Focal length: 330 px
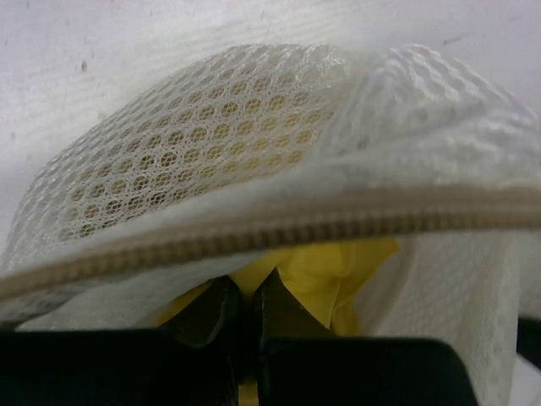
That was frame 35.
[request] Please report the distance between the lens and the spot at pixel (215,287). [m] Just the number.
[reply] 0.10
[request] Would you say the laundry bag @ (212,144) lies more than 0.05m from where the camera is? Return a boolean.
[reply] true
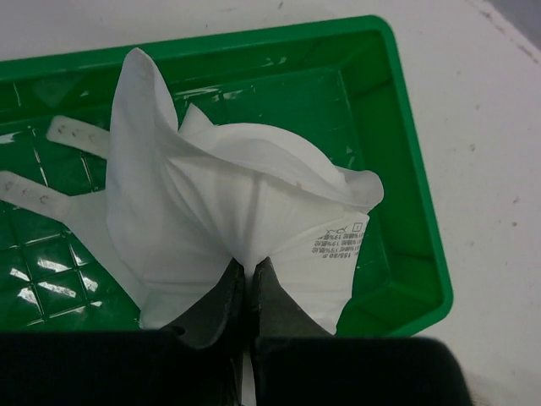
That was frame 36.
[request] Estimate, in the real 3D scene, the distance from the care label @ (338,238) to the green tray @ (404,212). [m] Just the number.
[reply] 0.15
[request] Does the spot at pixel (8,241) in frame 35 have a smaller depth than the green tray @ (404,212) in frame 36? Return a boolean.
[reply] true
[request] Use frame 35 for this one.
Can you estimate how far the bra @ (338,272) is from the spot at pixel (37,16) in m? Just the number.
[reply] 0.15
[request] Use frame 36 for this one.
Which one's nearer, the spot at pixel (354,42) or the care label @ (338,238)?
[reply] care label @ (338,238)
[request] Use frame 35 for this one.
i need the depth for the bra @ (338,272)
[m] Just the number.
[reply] 0.14
